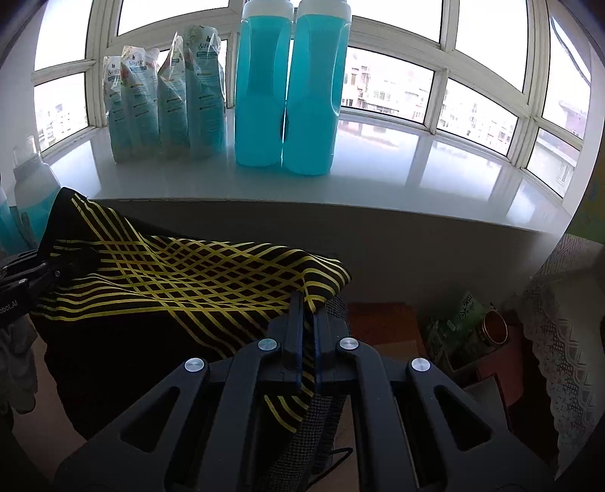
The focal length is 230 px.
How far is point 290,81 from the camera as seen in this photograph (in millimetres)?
235

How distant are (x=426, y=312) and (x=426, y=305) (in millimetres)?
26

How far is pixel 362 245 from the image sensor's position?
0.899 feet

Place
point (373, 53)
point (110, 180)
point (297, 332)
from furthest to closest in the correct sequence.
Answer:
point (373, 53) → point (110, 180) → point (297, 332)

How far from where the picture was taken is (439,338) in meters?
0.325

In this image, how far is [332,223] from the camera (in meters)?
0.254

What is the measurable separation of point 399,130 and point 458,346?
2.386ft

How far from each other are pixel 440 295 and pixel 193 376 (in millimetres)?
395

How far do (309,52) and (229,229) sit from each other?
0.224 metres

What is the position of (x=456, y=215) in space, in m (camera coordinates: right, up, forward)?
(0.203, 0.031, 0.261)

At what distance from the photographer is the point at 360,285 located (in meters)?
0.326

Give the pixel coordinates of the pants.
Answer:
[182, 280]

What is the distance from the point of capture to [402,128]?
0.787 m

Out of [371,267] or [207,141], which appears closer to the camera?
[371,267]

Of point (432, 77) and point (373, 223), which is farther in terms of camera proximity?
point (432, 77)

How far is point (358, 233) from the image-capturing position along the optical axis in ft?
0.865

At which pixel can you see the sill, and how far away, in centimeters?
[416, 170], 37.8 centimeters

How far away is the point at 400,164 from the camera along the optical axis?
15.31 inches

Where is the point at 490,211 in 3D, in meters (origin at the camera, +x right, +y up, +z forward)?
(0.310, 0.045, 0.293)
